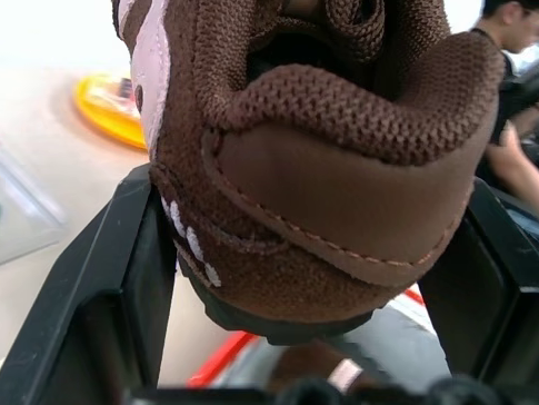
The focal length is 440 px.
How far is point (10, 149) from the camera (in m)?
0.398
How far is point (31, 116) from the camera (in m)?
0.464
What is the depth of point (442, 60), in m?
0.063
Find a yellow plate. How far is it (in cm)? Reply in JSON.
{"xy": [119, 124], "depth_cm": 49.1}
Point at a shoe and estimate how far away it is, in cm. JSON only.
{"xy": [317, 112], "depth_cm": 5.3}
